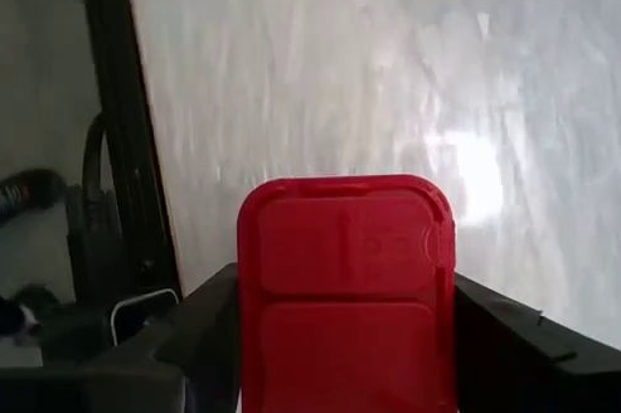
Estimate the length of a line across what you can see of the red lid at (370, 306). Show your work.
Real span ≈ 4.4 cm
Edge pixels: (241, 308), (452, 305)
Span in the image = √((452 - 241)² + (308 - 305)²) = 211 px
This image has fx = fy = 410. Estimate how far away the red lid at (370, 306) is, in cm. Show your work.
Distance from the camera = focal length · real span / span in the image = 410 · 4.4 / 211 = 8.5 cm
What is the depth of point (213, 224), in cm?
17.3
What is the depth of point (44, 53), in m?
0.629
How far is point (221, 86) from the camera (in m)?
0.175
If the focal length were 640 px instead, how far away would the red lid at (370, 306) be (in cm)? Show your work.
Distance from the camera = focal length · real span / span in the image = 640 · 4.4 / 211 = 13.3 cm
